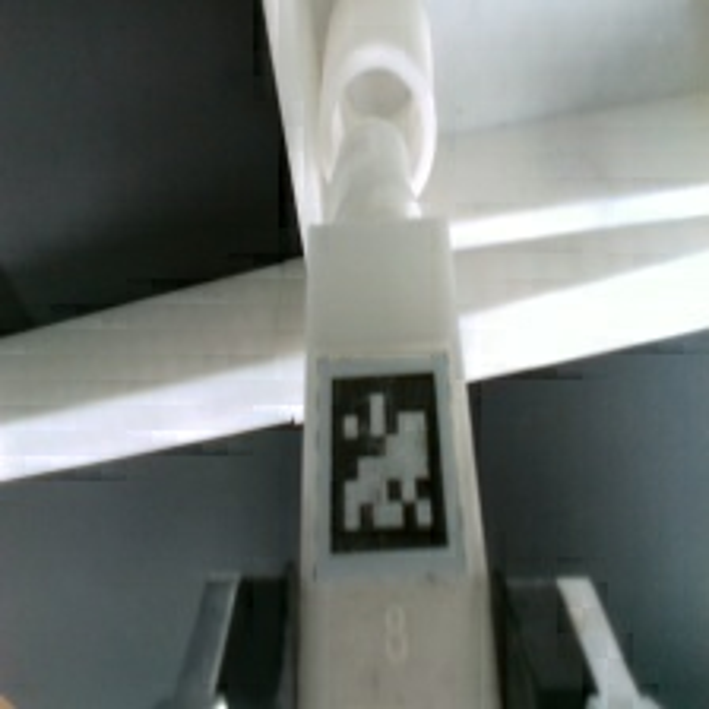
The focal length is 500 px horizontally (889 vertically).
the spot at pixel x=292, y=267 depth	7.6 inches
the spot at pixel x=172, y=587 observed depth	12.4 inches
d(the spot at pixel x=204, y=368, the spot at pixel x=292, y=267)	1.5 inches
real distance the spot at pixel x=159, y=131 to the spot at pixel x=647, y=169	6.2 inches
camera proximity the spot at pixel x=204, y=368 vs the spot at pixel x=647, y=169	the spot at pixel x=647, y=169
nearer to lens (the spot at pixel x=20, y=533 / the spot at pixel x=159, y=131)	the spot at pixel x=159, y=131
